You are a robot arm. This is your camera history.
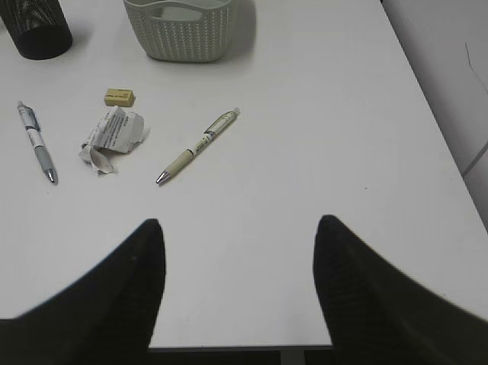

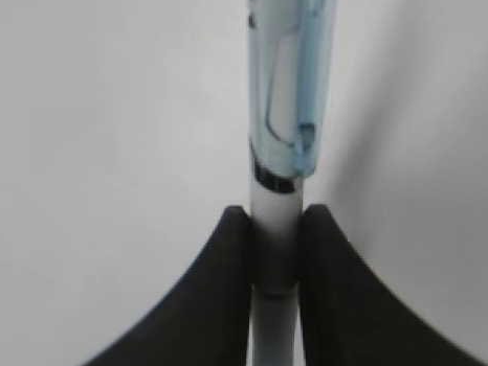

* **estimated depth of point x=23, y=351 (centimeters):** 24
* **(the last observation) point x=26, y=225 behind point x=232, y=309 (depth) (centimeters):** 15
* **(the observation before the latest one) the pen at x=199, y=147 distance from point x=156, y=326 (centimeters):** 20
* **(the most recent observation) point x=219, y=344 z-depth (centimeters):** 7
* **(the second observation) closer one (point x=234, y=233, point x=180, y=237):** point x=234, y=233
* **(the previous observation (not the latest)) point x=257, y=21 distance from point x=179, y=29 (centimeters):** 17
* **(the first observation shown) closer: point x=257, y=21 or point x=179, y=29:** point x=179, y=29
